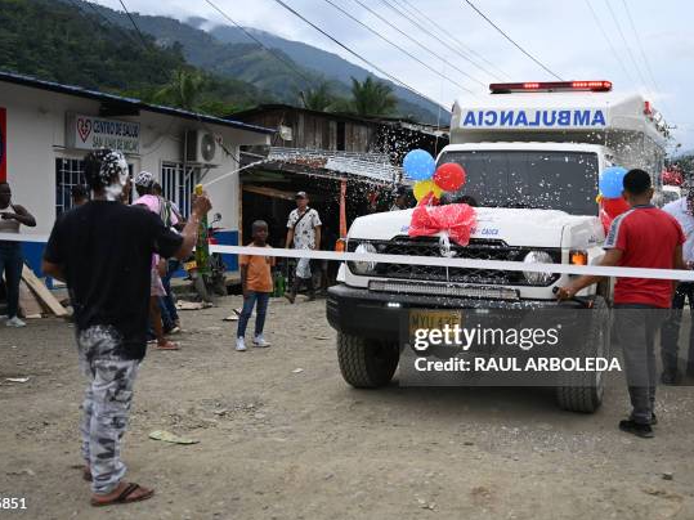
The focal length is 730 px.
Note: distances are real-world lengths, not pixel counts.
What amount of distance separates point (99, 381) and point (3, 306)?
6.78m

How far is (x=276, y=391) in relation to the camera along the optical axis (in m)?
6.39

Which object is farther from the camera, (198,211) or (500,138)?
(500,138)

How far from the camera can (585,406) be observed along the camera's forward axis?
5.59 metres

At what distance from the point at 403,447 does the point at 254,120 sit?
766 inches

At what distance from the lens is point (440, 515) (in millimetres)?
3771

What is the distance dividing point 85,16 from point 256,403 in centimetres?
4216

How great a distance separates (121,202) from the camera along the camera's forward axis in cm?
392

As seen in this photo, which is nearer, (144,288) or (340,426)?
(144,288)

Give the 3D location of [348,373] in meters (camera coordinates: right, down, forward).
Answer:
(0.01, 0.96, 6.21)

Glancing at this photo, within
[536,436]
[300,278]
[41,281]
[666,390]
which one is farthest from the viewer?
[300,278]

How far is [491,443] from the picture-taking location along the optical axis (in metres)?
5.01

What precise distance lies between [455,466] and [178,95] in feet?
128

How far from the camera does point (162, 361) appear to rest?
24.6ft

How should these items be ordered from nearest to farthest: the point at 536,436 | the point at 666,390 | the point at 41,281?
the point at 536,436, the point at 666,390, the point at 41,281

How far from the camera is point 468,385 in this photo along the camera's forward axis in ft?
21.6

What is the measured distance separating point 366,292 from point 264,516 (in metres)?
2.26

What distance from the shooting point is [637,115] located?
8.65 meters

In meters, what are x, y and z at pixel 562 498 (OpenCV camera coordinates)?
(1.16, 1.29, 3.98)

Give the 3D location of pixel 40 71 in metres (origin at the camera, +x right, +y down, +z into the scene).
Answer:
(-16.31, -10.04, 38.66)

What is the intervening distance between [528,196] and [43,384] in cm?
462

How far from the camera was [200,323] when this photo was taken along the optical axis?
32.8 feet

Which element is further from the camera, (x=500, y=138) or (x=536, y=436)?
(x=500, y=138)
